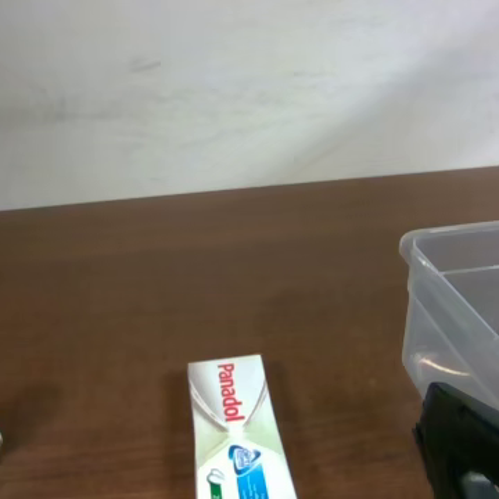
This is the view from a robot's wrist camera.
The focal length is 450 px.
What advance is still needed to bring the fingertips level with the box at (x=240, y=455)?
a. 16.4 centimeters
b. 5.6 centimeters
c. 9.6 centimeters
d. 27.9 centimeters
c
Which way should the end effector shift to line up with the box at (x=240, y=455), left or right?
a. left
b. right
b
